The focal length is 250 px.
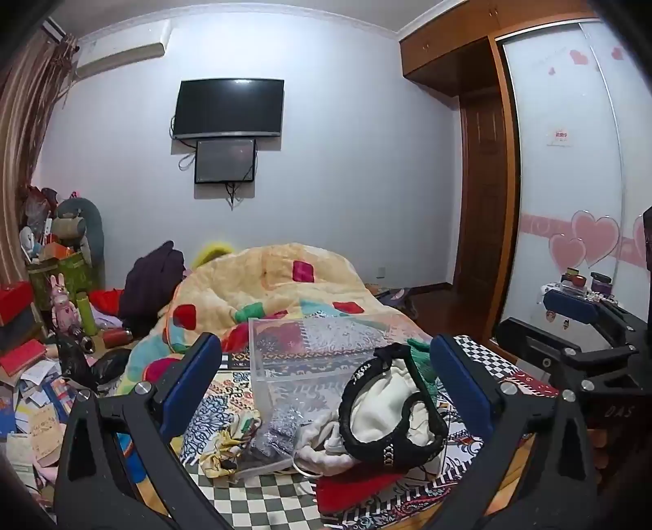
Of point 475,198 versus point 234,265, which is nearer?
point 234,265

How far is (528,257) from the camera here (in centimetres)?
103.8

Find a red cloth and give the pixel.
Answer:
(351, 489)

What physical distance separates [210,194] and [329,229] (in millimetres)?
896

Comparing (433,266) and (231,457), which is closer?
(231,457)

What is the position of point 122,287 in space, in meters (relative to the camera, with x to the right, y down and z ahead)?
(-1.496, 0.172, 1.374)

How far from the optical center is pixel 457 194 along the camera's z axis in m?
2.191

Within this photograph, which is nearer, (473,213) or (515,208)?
(515,208)

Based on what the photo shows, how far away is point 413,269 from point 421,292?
0.290m

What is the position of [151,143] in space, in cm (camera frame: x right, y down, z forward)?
(-118.2, -80.8, 123.8)

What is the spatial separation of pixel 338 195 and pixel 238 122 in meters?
0.893

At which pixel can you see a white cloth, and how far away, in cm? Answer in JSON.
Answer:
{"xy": [386, 411], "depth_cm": 18.2}

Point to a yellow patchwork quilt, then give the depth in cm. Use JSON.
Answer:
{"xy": [285, 285], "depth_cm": 84.8}

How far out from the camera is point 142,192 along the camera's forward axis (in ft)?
4.276

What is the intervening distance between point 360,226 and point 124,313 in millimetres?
1680

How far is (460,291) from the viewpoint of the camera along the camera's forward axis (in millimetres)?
2261

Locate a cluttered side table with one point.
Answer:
(100, 342)

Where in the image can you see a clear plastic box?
[309, 350]

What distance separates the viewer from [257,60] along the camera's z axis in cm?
131.9

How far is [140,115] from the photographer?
114.1cm

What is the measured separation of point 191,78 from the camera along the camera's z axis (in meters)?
1.199

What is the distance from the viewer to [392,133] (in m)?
1.826
